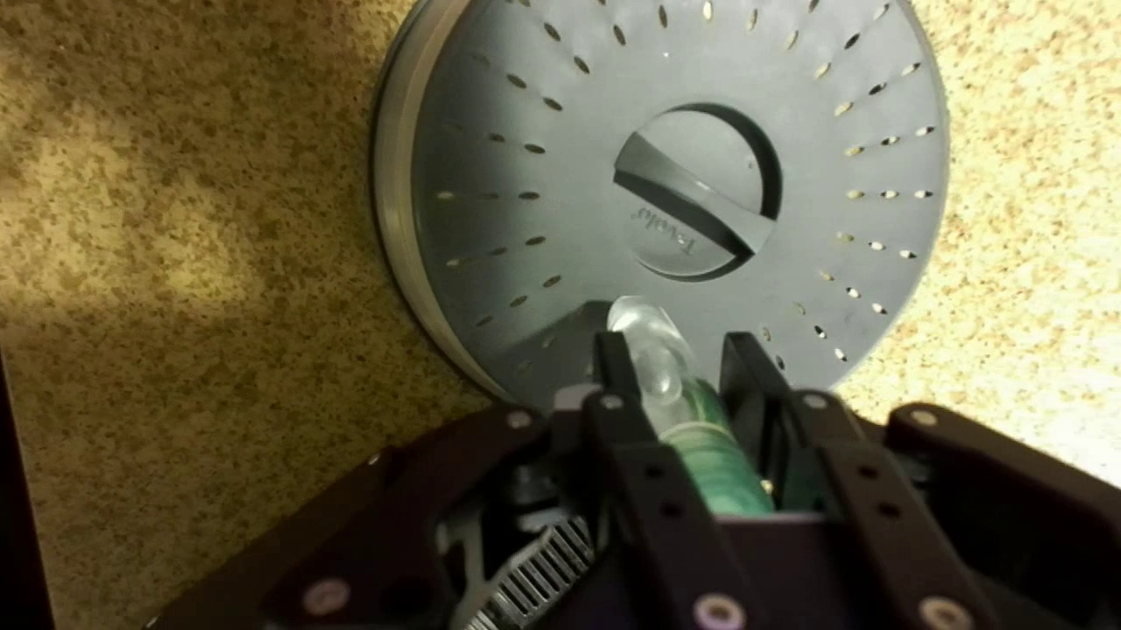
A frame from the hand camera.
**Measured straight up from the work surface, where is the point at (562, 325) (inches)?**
3.2

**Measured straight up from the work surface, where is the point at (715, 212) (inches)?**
3.4

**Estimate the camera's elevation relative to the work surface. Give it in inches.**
12.5

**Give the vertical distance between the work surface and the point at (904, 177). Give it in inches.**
3.3

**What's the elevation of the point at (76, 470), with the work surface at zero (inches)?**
0.0

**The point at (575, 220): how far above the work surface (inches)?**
3.3

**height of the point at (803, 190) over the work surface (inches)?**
3.3

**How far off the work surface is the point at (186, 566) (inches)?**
0.0

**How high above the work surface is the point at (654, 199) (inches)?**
3.2

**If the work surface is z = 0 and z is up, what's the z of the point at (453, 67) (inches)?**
3.3

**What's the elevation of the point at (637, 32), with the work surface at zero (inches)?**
3.3

